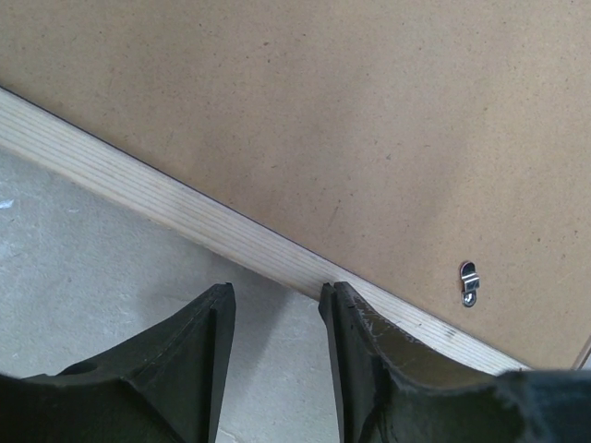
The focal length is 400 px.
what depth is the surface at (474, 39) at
0.158 meters

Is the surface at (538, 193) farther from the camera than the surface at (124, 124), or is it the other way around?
the surface at (538, 193)

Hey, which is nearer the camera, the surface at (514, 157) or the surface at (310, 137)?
the surface at (310, 137)

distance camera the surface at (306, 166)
0.149 meters

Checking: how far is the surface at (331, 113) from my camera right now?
0.148 meters

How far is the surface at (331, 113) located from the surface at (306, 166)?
0.022 meters

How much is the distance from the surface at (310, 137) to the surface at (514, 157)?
0.095 meters

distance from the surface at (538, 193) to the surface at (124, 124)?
0.177 meters

